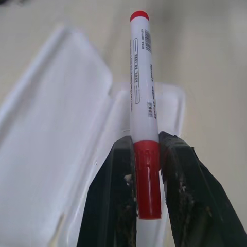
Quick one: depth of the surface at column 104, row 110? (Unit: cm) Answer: 24 cm from the camera.
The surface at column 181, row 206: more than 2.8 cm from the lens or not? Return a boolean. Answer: true
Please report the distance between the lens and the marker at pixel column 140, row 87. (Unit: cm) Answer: About 11 cm from the camera.
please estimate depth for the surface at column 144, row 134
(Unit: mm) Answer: It's about 97 mm away.
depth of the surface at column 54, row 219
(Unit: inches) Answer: It's 7 in away.
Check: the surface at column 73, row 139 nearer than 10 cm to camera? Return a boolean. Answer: false
